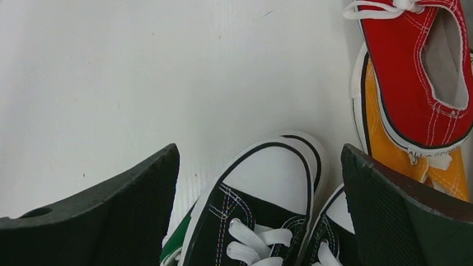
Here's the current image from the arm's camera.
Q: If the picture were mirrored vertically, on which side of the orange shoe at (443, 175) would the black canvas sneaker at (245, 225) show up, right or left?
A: left
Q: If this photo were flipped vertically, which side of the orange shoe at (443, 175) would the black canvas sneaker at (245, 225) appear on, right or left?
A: left
